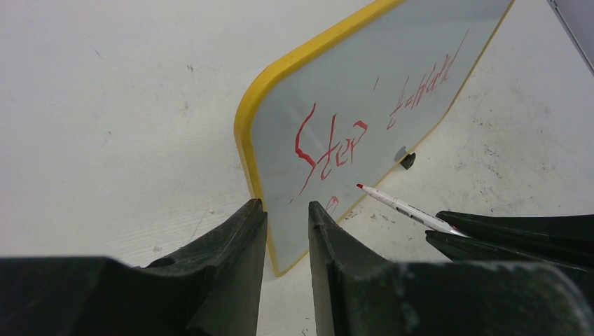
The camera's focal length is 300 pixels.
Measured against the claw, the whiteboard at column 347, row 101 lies right.
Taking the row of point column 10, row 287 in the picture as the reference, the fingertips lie above it.
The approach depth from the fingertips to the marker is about 4.3cm.
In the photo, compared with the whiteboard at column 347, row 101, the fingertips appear lower.
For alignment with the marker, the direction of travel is right.
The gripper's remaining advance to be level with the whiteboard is 6.2cm.
